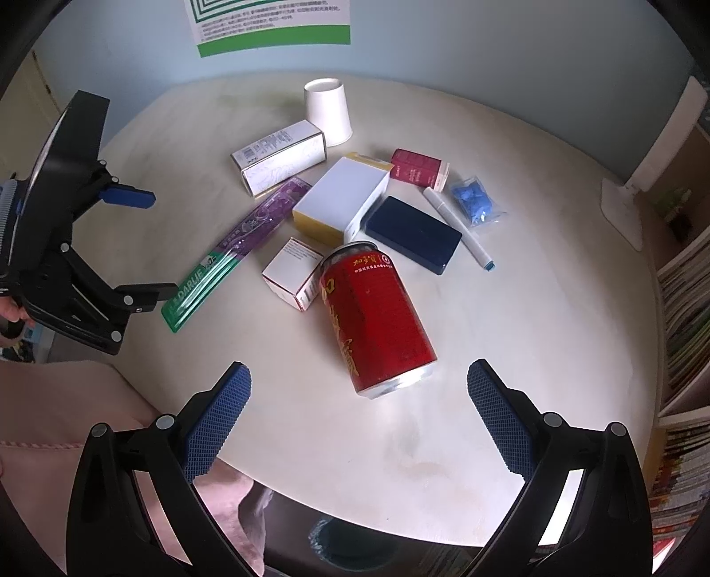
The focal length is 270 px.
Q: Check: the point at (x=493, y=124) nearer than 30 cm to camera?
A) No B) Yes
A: A)
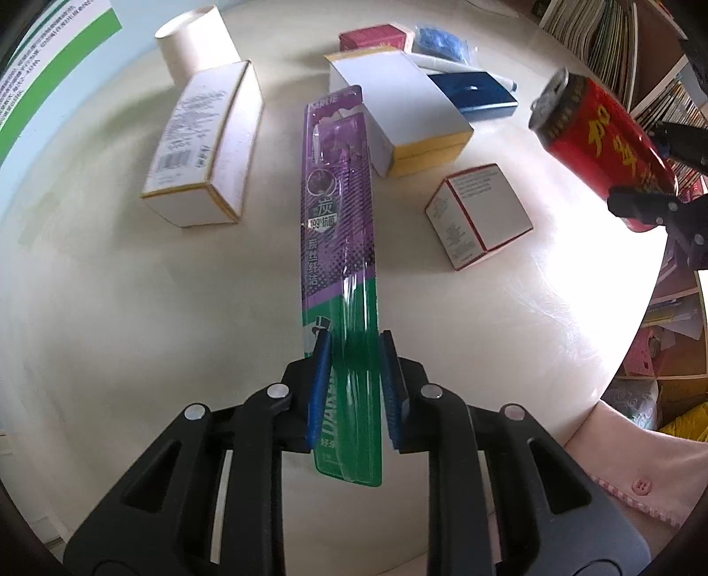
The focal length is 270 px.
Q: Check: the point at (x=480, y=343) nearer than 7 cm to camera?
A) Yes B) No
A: B)
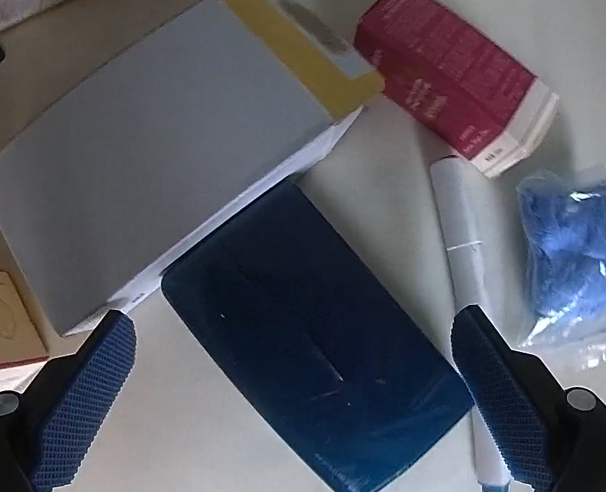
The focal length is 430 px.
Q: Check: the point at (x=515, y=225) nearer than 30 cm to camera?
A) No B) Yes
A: B)
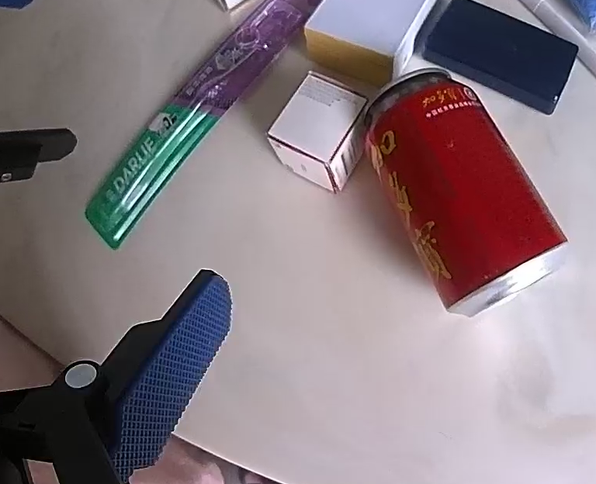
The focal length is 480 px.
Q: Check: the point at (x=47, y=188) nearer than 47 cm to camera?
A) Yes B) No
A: A)
